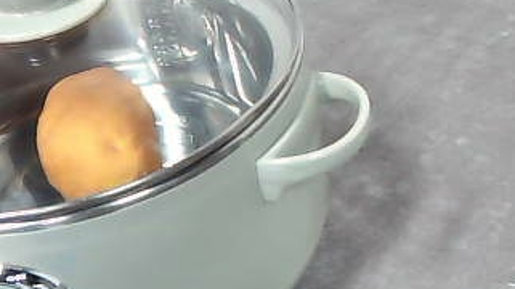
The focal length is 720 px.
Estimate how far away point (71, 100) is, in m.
0.37
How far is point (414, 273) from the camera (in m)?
0.42
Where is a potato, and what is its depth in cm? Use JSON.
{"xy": [100, 132], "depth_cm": 36.4}
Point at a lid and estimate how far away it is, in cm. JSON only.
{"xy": [196, 29], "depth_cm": 42.0}
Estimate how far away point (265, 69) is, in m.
0.37
